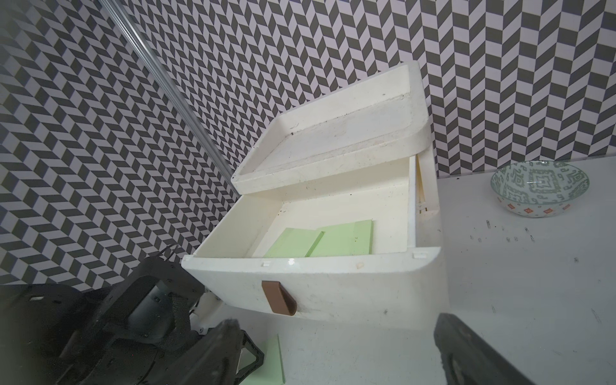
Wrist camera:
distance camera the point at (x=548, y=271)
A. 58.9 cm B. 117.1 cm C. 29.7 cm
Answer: C. 29.7 cm
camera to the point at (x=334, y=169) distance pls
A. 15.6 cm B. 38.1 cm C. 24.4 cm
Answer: C. 24.4 cm
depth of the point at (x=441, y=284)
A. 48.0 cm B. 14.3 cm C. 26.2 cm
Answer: B. 14.3 cm
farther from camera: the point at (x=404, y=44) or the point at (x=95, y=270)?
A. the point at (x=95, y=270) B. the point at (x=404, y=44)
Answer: A. the point at (x=95, y=270)
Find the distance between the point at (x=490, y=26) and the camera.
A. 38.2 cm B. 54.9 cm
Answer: A. 38.2 cm
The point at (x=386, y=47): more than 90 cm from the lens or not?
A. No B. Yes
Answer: A. No
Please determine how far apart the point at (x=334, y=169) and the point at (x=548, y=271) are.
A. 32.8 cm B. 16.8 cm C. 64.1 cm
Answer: A. 32.8 cm
